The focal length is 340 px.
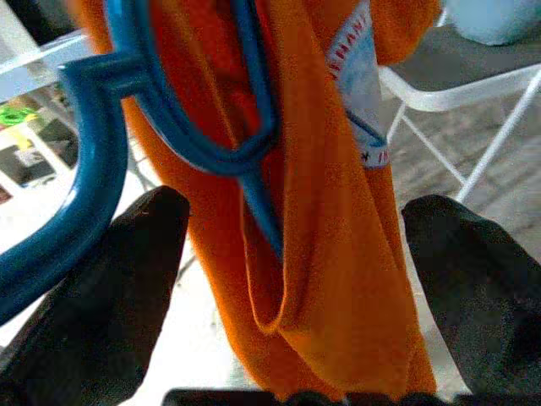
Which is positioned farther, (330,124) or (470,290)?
(330,124)

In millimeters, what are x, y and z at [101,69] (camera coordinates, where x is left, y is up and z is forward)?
(33, 25, 66)

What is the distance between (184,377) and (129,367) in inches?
34.03

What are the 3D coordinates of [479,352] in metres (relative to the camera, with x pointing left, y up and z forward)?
(-0.042, -0.031, 0.069)

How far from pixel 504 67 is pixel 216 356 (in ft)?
2.887

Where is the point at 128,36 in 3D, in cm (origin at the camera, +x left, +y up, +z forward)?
(3.0, 3.4, 7.2)

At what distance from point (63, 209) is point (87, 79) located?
2.5cm

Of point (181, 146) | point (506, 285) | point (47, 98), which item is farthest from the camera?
point (47, 98)

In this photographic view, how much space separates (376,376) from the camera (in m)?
0.131

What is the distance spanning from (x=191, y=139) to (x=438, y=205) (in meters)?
0.066

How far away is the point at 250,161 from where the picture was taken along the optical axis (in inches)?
3.91

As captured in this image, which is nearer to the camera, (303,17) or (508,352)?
(508,352)

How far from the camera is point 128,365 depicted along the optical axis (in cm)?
6.6

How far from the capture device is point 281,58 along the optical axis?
3.59 inches

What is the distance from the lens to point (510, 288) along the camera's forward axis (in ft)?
0.198

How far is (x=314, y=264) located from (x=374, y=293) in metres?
0.029

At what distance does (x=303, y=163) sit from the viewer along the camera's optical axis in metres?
0.096

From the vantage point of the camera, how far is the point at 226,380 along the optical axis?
78.4 cm

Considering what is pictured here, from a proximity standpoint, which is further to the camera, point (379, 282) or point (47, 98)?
point (47, 98)

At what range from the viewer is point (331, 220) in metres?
0.102

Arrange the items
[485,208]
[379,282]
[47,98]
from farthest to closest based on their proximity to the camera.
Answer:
[485,208] > [47,98] > [379,282]

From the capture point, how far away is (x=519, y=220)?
824 millimetres

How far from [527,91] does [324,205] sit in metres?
0.763
